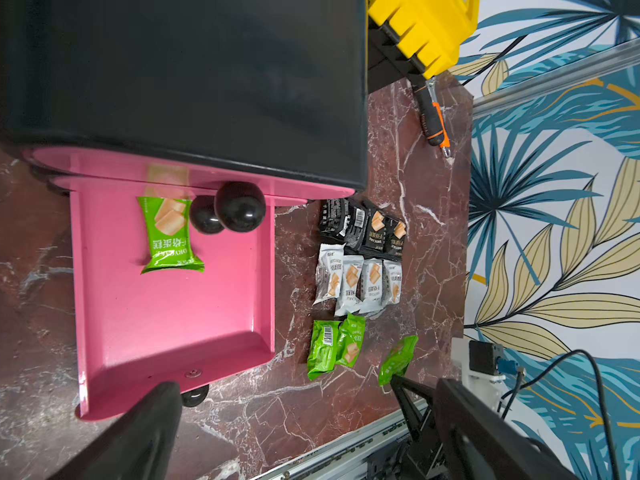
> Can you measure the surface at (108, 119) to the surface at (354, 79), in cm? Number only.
14.3
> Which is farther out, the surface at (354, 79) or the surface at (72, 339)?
surface at (72, 339)
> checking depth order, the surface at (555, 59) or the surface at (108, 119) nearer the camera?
surface at (108, 119)
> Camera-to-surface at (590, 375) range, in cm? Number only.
58.1
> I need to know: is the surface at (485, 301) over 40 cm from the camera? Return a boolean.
true
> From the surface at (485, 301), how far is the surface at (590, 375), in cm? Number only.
22.5
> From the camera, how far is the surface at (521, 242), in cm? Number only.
69.2
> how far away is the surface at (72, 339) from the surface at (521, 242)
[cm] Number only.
85.8
